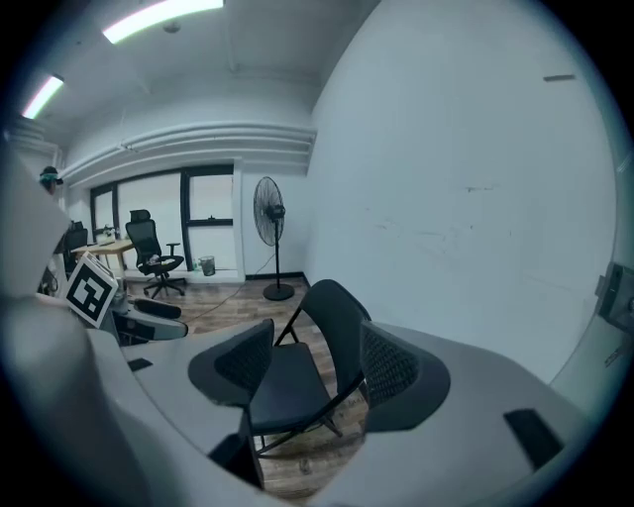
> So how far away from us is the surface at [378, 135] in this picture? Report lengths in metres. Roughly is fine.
Looks like 0.58 metres.
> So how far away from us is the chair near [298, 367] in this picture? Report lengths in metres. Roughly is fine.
Looks like 0.56 metres.
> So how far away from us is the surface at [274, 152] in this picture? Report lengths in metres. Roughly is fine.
Looks like 1.86 metres.
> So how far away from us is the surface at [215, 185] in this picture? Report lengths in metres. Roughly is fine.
Looks like 1.93 metres.
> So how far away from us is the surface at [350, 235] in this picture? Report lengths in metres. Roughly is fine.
Looks like 0.91 metres.
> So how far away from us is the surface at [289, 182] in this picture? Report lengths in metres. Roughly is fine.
Looks like 2.03 metres.
